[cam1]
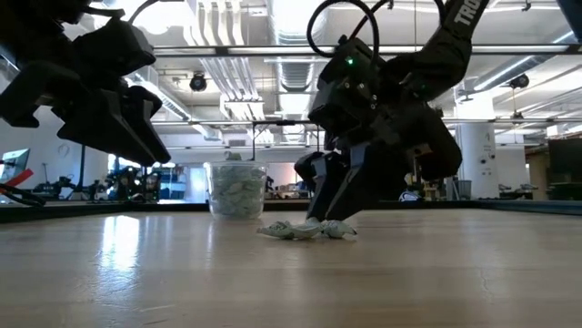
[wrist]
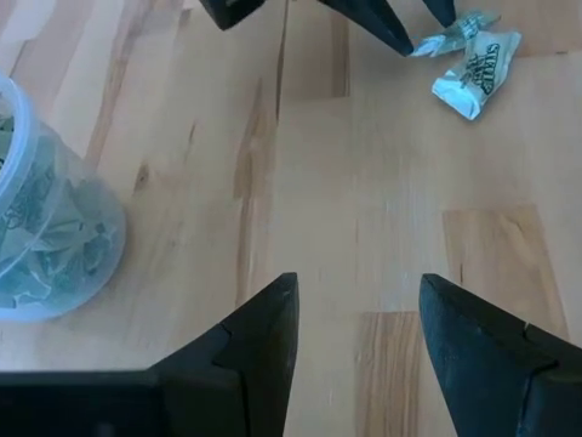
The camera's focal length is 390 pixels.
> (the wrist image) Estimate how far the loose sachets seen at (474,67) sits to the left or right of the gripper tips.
Right by 72 millimeters
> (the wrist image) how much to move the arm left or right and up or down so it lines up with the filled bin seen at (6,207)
Left by 125 millimeters, up by 12 millimeters
